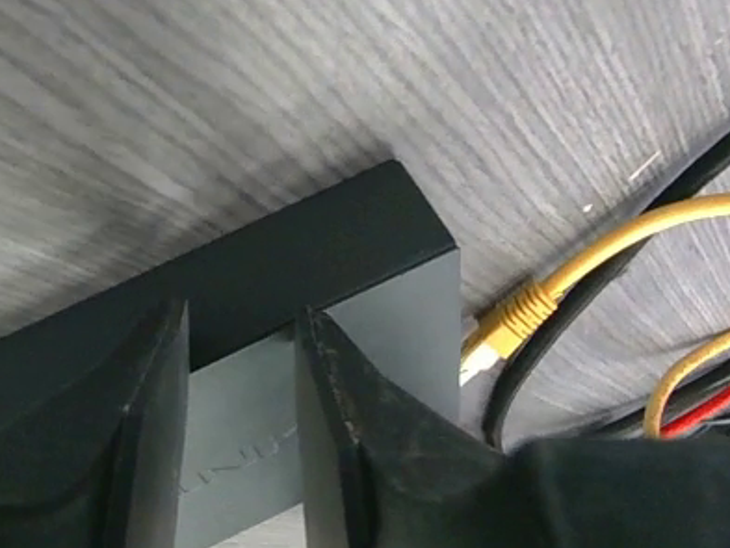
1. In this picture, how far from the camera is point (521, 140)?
around 184 mm
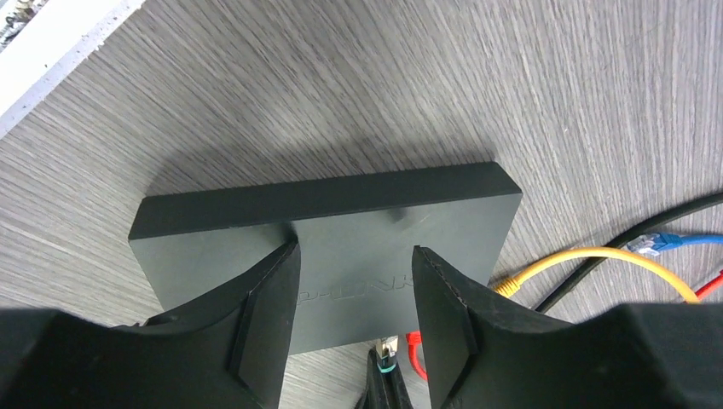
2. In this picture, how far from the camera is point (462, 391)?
around 76 mm
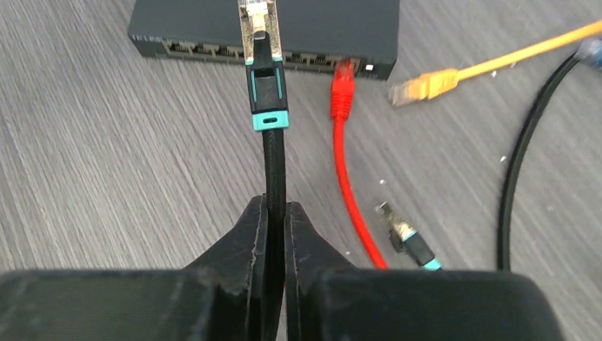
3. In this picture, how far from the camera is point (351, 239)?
around 212 mm
